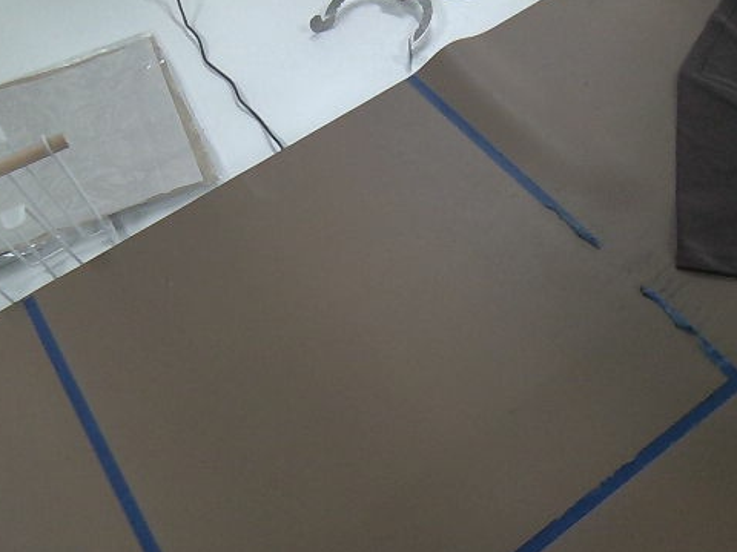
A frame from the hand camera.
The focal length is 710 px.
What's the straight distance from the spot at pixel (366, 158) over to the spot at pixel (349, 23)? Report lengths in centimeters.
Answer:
about 33.3 centimeters
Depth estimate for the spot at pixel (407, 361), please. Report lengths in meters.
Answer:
about 0.542 meters
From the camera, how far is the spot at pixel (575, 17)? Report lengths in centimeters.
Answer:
about 72.9 centimeters
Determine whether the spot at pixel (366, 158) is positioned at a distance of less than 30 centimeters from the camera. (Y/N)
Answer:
N
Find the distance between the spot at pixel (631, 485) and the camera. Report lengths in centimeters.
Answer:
about 47.8 centimeters
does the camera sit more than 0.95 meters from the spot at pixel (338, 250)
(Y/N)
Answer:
N
